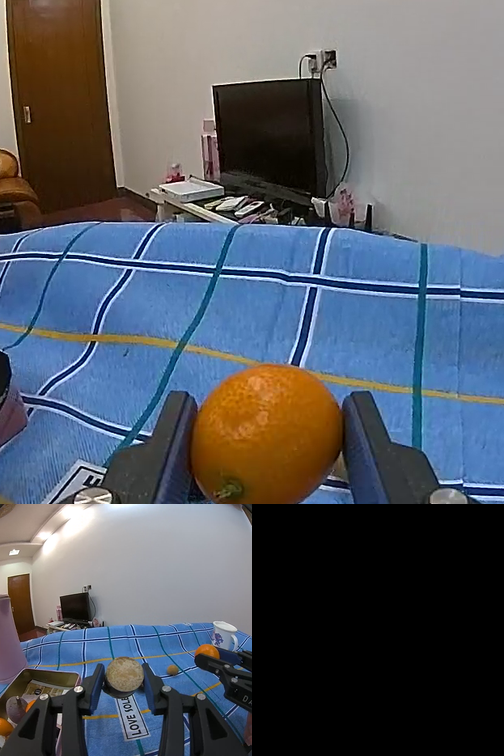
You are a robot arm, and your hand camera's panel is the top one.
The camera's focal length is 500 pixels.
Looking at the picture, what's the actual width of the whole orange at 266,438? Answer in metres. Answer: approx. 0.037 m
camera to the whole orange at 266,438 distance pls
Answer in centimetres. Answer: approx. 10.0 cm
